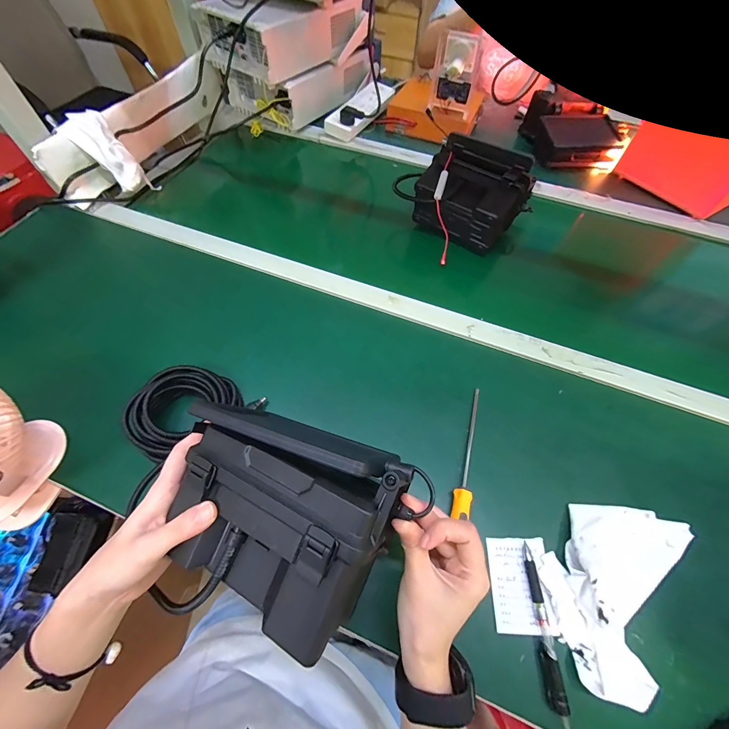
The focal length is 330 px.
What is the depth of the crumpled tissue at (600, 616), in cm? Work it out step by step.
Endpoints: (638, 508), (594, 696)
True span: about 20.1 cm
Span in the image = sqrt((638 - 594)^2 + (696 - 508)^2) = 193 px
Distance = focal length * true span / span in the image = 330 * 20.1 / 193 = 34.4 cm
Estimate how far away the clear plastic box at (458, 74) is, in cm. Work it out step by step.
Endpoints: (472, 32), (462, 118)
True span: about 18.8 cm
Span in the image = sqrt((472 - 462)^2 + (118 - 32)^2) = 87 px
Distance = focal length * true span / span in the image = 330 * 18.8 / 87 = 71.3 cm
